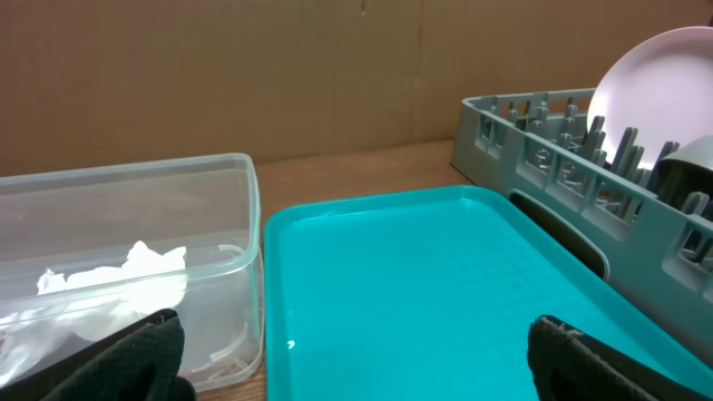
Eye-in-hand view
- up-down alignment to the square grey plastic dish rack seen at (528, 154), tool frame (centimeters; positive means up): -6.7
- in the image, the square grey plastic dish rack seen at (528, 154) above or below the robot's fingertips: above
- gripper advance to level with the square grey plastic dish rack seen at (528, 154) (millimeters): 343
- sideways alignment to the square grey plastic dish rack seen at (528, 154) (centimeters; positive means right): 20.5
